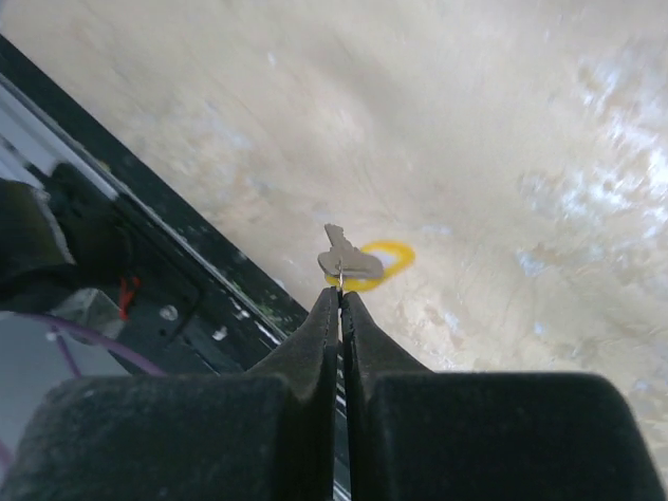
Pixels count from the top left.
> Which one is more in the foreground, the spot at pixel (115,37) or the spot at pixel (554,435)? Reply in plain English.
Between the spot at pixel (115,37) and the spot at pixel (554,435), the one closer to the camera is the spot at pixel (554,435).
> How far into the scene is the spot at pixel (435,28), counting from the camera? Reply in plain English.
The distance from the camera to the spot at pixel (435,28) is 0.308 m.
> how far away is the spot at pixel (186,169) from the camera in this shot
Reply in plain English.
Along the camera's viewing axis, the spot at pixel (186,169) is 0.375 m out.
